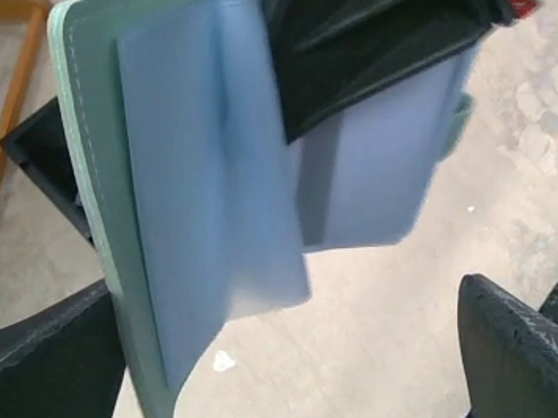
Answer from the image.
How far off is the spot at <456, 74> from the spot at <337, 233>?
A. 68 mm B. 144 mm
A. 68 mm
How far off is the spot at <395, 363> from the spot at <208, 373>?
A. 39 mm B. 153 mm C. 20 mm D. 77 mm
B. 153 mm
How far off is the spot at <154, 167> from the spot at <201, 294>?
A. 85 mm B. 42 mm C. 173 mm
B. 42 mm
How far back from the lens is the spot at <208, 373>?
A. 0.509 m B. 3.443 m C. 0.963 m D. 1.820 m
A. 0.509 m
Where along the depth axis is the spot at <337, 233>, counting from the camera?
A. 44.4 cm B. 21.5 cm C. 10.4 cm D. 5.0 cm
B. 21.5 cm
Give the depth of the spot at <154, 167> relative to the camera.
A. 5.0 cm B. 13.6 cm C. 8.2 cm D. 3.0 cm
B. 13.6 cm
